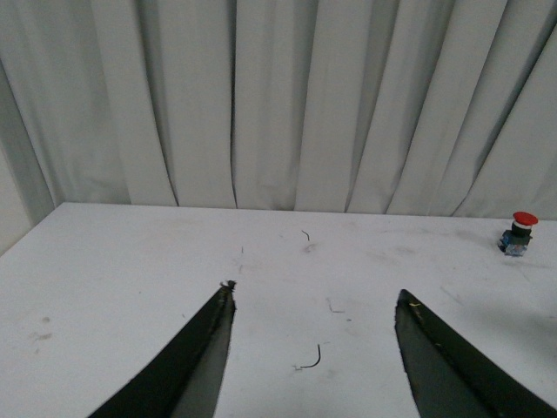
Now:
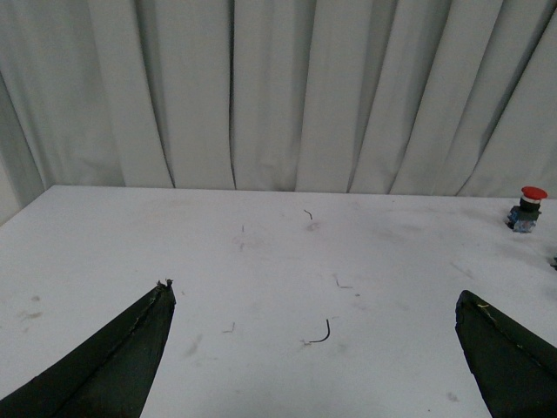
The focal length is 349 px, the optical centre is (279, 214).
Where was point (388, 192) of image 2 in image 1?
[385, 212]
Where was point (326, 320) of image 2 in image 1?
[318, 345]
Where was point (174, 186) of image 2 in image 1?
[177, 205]
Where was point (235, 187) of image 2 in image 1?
[236, 206]
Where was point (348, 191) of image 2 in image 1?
[345, 210]
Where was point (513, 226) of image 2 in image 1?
[504, 250]
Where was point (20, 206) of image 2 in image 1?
[32, 224]
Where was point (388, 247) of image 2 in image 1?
[381, 270]
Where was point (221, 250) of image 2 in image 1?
[221, 272]
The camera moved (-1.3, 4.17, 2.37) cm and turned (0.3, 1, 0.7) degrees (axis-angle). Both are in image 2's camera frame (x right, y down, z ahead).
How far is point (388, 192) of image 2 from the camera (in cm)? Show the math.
Same point in image 1: (385, 212)
Lens distortion: small
Corrected for the turn = (385, 212) rotated by (-0.3, -1, -0.7) degrees = (378, 213)
Parallax in y = 213 − 192 = 21 px
Pixels from centre = 213 − 214 = -1 px
Depth = (focal length × move down − pixels from centre × move ahead) / parallax = (349 × 4.17 − (-1) × 2.37) / 21 = (1455.33 − (-2.37)) / 21 = 1457.7 / 21 = 69.4 cm
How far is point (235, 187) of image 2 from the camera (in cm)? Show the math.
Same point in image 1: (236, 206)
Lens distortion: small
Corrected for the turn = (236, 206) rotated by (-0.3, -1, -0.7) degrees = (230, 208)
Parallax in y = 208 − 187 = 21 px
Pixels from centre = 208 − 214 = -6 px
Depth = (focal length × move down − pixels from centre × move ahead) / parallax = (349 × 4.17 − (-6) × 2.37) / 21 = (1455.33 − (-14.22)) / 21 = 1469.55 / 21 = 70.0 cm
